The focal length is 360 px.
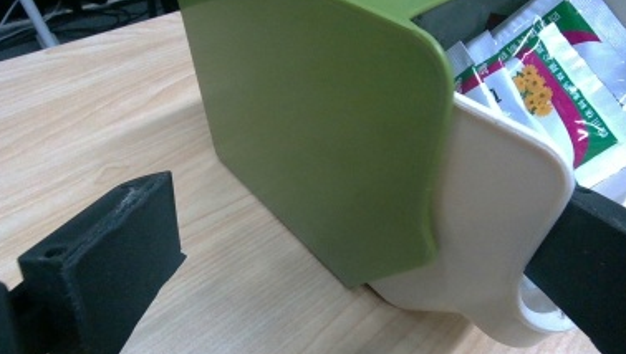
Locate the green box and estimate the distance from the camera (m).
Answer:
[318,118], 0.119 m

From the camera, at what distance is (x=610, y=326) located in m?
0.061

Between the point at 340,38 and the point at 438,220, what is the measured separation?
57 mm

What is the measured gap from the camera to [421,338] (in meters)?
0.158

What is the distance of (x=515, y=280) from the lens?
8.7 centimetres

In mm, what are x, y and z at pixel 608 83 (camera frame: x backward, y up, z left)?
(-159, 42, -132)

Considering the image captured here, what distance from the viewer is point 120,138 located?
0.243 m

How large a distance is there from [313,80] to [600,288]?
8.6 centimetres

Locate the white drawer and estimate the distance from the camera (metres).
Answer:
[499,227], 0.081 metres

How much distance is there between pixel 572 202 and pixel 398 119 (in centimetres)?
4.1

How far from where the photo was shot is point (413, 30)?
0.076 m

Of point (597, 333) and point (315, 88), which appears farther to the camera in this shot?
point (315, 88)

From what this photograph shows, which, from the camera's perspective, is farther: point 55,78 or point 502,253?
point 55,78

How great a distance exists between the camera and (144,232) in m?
0.075

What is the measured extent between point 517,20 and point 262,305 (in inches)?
7.04

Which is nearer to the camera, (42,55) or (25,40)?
(42,55)

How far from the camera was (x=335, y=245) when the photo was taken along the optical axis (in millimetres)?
157

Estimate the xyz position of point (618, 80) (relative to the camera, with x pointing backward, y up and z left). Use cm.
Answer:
(-15.8, 4.3, -13.5)

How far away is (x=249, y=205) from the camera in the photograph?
20.6 centimetres
